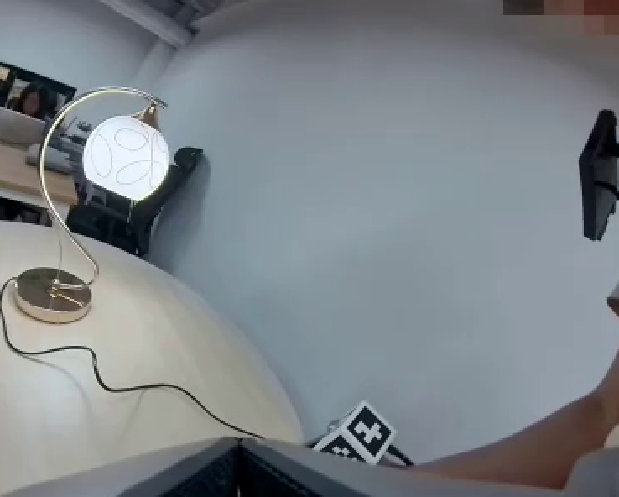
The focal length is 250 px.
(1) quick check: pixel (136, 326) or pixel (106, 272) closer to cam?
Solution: Pixel (136, 326)
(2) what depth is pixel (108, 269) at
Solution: 519 millimetres
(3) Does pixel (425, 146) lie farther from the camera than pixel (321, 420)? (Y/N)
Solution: Y
